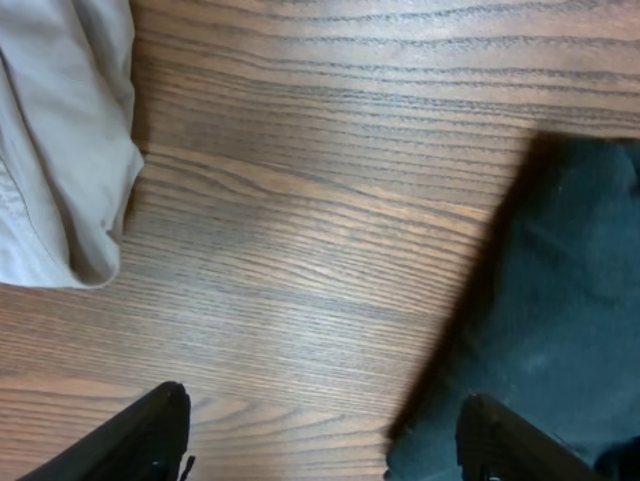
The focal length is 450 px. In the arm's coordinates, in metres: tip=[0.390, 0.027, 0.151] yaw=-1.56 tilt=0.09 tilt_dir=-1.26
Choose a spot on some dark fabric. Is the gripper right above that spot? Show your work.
Dark fabric: pixel (632, 263)
Going straight down, the gripper lands at: (301, 188)
Error right in the picture ≈ 0.172 m
Error up in the picture ≈ -0.032 m
Picture right, in the arm's axes = (cos(yaw), sin(yaw)) = (cos(-1.56), sin(-1.56)) = (0.011, -1.000)
Picture up, in the arm's axes = (-sin(yaw), cos(yaw)) = (1.000, 0.011)
Move = error right × picture right + error up × picture up = 0.172 × (0.011, -1.000) + (-0.032) × (1.000, 0.011) = (-0.030, -0.172) m
Goal = tip + move = (0.390, 0.027) + (-0.030, -0.172) = (0.360, -0.145) m
Length of the move = √((-0.030)² + (-0.172)²) = 0.175 m
Lined up (within 0.02 m)? 0.175 ≥ 0.02, so no
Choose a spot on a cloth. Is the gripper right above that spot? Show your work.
Cloth: pixel (15, 160)
Going straight down, the gripper lands at: (301, 188)
Error right in the picture ≈ -0.118 m
Error up in the picture ≈ 0.026 m
Picture right, in the arm's axes = (cos(yaw), sin(yaw)) = (cos(-1.56), sin(-1.56)) = (0.011, -1.000)
Picture up, in the arm's axes = (-sin(yaw), cos(yaw)) = (1.000, 0.011)
Move = error right × picture right + error up × picture up = -0.118 × (0.011, -1.000) + 0.026 × (1.000, 0.011) = (0.025, 0.118) m
Goal = tip + move = (0.390, 0.027) + (0.025, 0.118) = (0.415, 0.145) m
Length of the move = √(0.025² + 0.118²) = 0.121 m
Lined up (within 0.02 m)? 0.121 ≥ 0.02, so no
